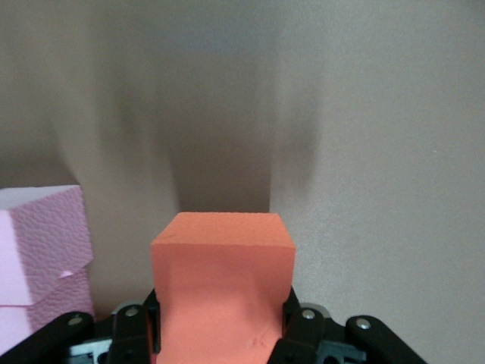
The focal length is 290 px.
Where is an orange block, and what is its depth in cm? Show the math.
Location: (223, 265)
Opposite edges: (155, 288), (289, 288)
Span in the image = 289 − 155 = 134 px
Actual span ≈ 5.6 cm
Depth = focal length × actual span / span in the image = 290 × 5.6 / 134 = 12.1 cm
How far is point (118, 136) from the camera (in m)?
0.20
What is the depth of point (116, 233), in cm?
22.1
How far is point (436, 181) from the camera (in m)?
0.19
